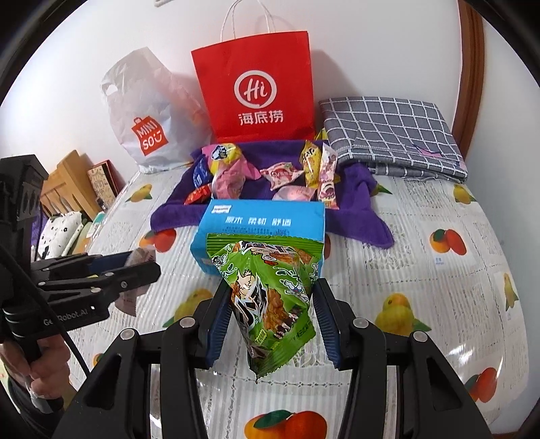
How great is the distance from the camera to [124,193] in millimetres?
439

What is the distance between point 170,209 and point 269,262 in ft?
0.91

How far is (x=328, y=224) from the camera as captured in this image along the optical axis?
0.28 m

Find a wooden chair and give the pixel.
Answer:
(71, 189)

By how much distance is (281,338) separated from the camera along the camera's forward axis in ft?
0.26

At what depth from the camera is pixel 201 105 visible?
1.502 ft

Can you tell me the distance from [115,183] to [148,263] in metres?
0.83

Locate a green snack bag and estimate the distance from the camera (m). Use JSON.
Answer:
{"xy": [270, 297], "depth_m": 0.085}

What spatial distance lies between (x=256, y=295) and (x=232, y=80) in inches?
15.90

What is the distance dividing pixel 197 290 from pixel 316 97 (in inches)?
19.71

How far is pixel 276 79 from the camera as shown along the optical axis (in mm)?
318

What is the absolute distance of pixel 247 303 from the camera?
0.289ft

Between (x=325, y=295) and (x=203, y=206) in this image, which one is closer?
(x=325, y=295)

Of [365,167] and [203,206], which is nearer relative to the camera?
[203,206]

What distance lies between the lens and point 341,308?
8.3 centimetres

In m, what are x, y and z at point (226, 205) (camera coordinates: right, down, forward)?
(-0.062, -0.031, 0.263)

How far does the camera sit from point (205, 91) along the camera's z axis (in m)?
0.34

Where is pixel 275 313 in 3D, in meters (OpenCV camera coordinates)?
(0.000, 0.035, 0.082)

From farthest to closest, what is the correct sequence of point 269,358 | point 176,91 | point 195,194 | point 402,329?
point 176,91 → point 195,194 → point 402,329 → point 269,358
